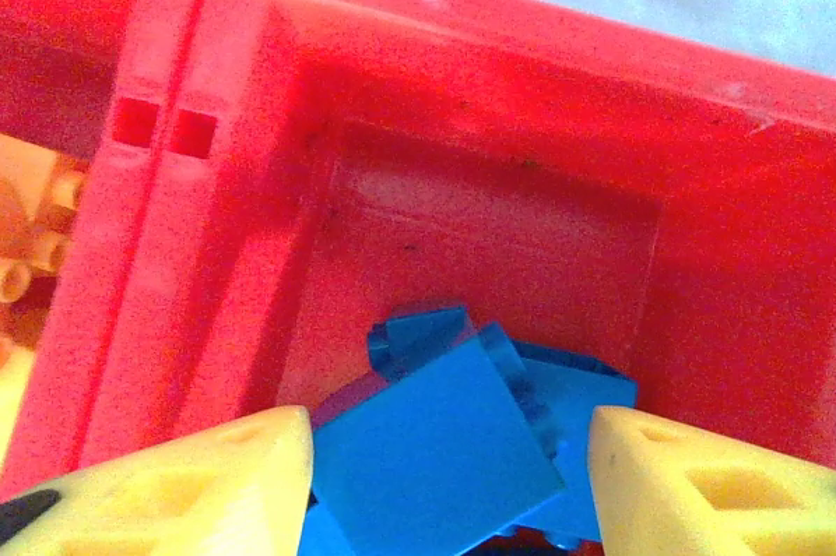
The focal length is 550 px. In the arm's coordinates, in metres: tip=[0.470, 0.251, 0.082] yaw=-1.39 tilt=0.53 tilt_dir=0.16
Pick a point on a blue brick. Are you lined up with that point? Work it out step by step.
Blue brick: pixel (435, 451)
Where the gripper would land: (451, 434)
Error right in the image ≈ -0.003 m
Error up in the image ≈ -0.001 m
Image right, in the arm's axes = (cos(yaw), sin(yaw)) = (cos(-1.39), sin(-1.39)) = (0.180, -0.984)
Image up, in the arm's axes = (-sin(yaw), cos(yaw)) = (0.984, 0.180)
Move = error right × image right + error up × image up = -0.003 × (0.180, -0.984) + (-0.001) × (0.984, 0.180) = (-0.002, 0.003) m
Goal = tip + move = (0.470, 0.251) + (-0.002, 0.003) = (0.468, 0.254) m
Distance to move = √((-0.002)² + 0.003²) = 0.004 m
Lined up (within 0.02 m)? 0.004 < 0.02, so yes
